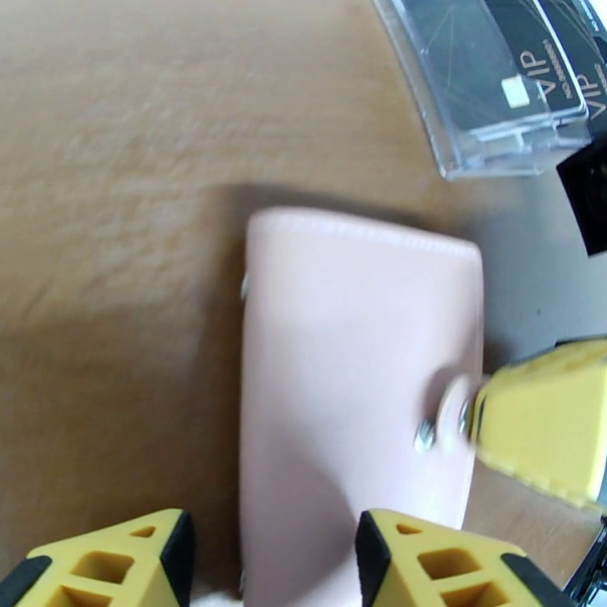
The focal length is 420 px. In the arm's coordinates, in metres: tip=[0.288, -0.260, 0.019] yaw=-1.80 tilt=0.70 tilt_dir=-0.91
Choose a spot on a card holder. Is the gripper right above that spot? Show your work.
Card holder: pixel (360, 330)
Spot straight below the gripper: (293, 521)
Error right in the image: about 0.015 m
Error up in the image: about 0.045 m
Image right, in the arm's axes = (cos(yaw), sin(yaw)) = (cos(-1.80), sin(-1.80)) = (-0.227, -0.974)
Image up, in the arm's axes = (-sin(yaw), cos(yaw)) = (0.974, -0.227)
Move = error right * image right + error up * image up = 0.015 * (-0.227, -0.974) + 0.045 * (0.974, -0.227) = (0.040, -0.025) m
Target = tip + move = (0.288, -0.260) + (0.040, -0.025) = (0.328, -0.285) m
Distance to move = sqrt(0.040^2 + (-0.025)^2) = 0.047 m
Lined up (within 0.02 m)? 0.047 >= 0.02, so no
